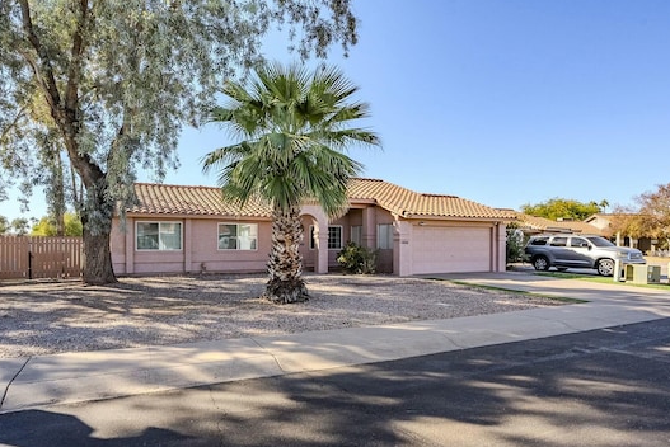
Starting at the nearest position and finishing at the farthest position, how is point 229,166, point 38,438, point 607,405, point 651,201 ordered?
point 38,438 → point 607,405 → point 229,166 → point 651,201

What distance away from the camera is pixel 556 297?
13280mm

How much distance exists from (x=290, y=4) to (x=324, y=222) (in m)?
10.7

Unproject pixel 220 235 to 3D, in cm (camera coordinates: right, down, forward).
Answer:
(-526, 56, 2069)

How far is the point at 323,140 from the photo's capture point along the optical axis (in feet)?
36.4

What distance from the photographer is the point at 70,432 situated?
414cm

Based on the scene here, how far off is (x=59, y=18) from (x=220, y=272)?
11642 millimetres

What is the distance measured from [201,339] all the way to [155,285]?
28.8 ft

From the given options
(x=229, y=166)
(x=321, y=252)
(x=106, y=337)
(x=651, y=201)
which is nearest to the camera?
(x=106, y=337)

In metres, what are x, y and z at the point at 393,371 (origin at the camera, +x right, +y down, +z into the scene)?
(0.80, 2.04, 6.23)

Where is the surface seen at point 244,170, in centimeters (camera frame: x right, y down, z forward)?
(-209, -121, 1044)

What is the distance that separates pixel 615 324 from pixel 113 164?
1199 centimetres

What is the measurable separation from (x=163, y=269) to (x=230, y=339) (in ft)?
42.5

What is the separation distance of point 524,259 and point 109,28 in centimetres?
2294

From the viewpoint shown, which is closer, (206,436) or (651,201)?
(206,436)

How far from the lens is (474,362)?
671cm

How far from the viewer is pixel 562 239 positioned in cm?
2392

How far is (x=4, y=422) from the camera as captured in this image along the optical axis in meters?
4.38

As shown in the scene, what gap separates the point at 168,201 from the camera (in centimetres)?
2056

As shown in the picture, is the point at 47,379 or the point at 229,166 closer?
the point at 47,379

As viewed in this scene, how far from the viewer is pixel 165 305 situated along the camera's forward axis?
36.4 ft

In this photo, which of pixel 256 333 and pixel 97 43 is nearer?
pixel 256 333

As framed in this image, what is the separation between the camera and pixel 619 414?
472 centimetres
